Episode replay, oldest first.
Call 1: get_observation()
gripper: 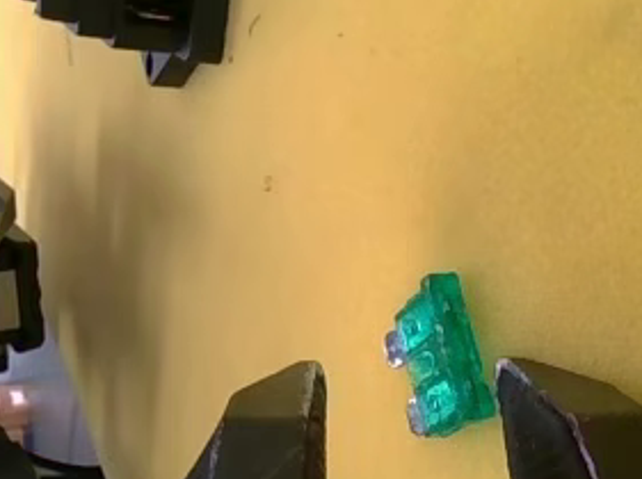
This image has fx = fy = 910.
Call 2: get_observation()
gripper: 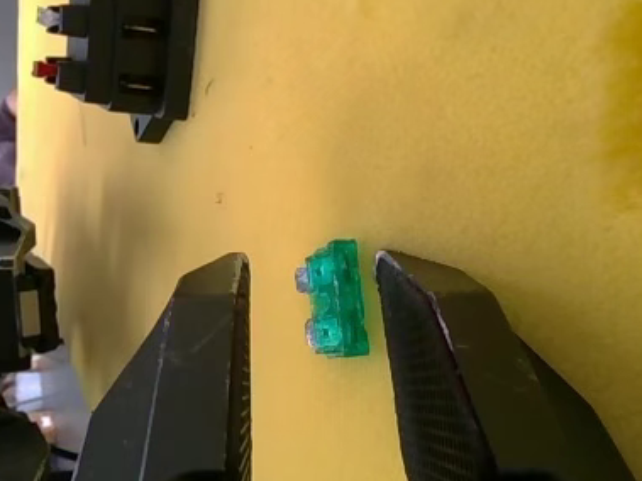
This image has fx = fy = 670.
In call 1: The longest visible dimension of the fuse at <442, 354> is 0.018 meters.
